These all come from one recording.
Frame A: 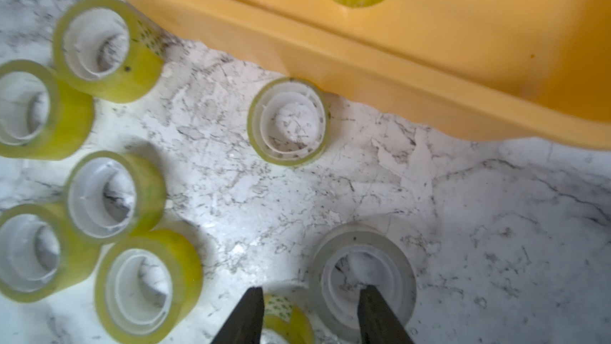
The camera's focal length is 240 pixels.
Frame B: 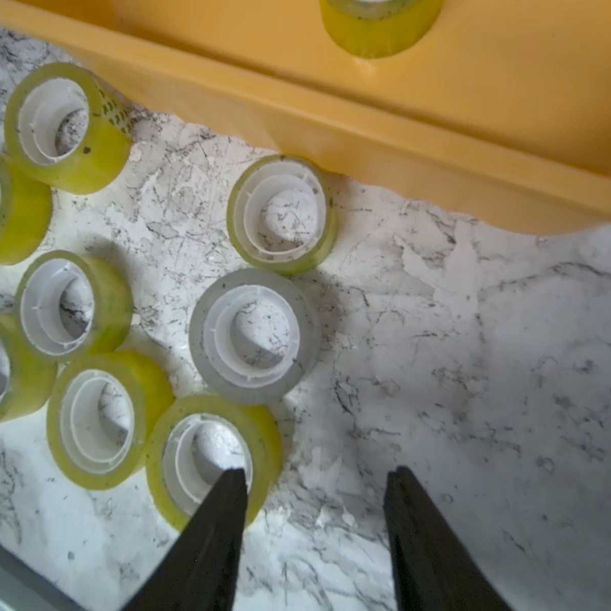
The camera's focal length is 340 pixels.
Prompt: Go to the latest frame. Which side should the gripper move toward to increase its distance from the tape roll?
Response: right

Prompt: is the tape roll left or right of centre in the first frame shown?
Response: left

